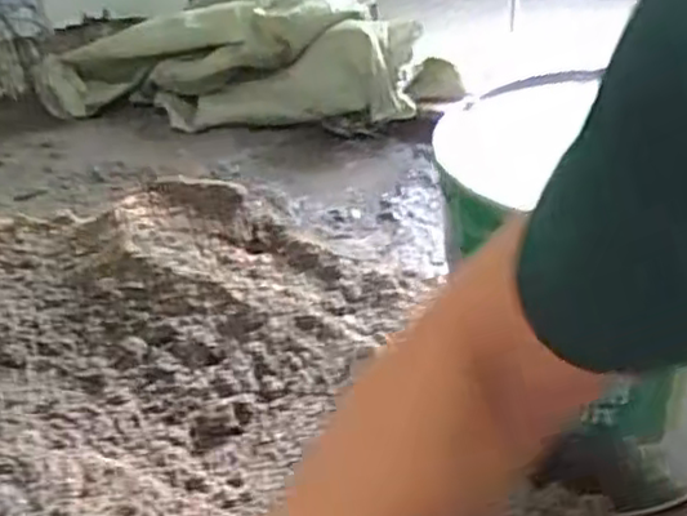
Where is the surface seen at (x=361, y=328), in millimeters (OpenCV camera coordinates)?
(21, 87, 1012)

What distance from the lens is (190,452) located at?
80.5cm

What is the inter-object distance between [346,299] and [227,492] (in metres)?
0.374

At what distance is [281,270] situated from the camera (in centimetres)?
113.0

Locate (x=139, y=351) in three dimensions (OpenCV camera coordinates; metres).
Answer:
(-0.234, 0.108, 0.941)

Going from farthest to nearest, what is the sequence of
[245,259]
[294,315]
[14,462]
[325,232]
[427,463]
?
[325,232] → [245,259] → [294,315] → [14,462] → [427,463]

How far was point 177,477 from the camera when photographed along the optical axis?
0.745 metres

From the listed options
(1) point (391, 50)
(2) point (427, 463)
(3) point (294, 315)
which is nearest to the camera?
(2) point (427, 463)

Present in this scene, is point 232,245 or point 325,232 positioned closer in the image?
point 232,245

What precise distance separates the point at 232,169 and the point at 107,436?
0.889 m

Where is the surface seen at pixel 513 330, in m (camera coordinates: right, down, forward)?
(0.077, 0.033, 0.377)

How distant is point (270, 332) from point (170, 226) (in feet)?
0.811

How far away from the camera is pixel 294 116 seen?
169.0cm

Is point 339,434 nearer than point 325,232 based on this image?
Yes

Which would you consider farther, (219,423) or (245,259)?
(245,259)

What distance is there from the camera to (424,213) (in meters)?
1.331

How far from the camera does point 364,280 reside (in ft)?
3.670

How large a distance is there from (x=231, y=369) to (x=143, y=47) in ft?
3.801

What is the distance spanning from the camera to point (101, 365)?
928 millimetres

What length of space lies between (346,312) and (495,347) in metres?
0.671

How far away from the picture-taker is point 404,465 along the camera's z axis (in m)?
0.406

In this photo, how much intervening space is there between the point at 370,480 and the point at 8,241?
0.860 meters

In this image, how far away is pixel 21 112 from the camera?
5.766ft
